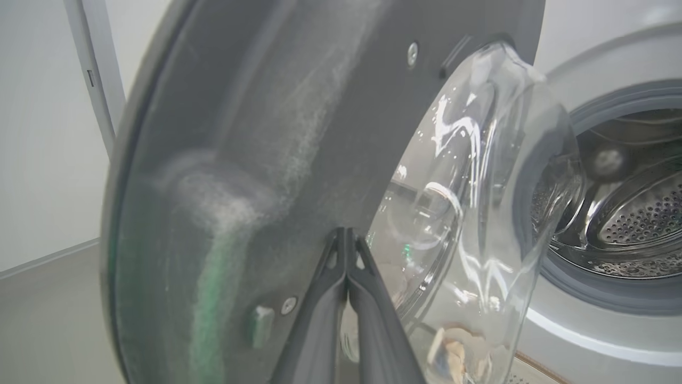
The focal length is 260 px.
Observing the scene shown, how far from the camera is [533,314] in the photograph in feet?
1.50

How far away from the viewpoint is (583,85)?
12.90 inches

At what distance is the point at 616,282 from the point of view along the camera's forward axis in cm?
38.5

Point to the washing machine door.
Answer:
(240,159)

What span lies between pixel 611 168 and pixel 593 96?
373mm

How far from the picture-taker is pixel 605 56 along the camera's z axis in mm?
303

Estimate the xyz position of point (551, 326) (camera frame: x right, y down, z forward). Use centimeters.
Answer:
(37.2, 21.4, 44.3)

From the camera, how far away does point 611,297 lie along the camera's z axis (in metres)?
0.39

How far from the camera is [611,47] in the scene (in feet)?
0.97

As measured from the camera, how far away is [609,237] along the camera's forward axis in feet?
2.01

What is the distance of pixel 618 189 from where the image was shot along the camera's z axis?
568mm

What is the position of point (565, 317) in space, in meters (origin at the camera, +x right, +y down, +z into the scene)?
(0.390, 0.195, 0.434)
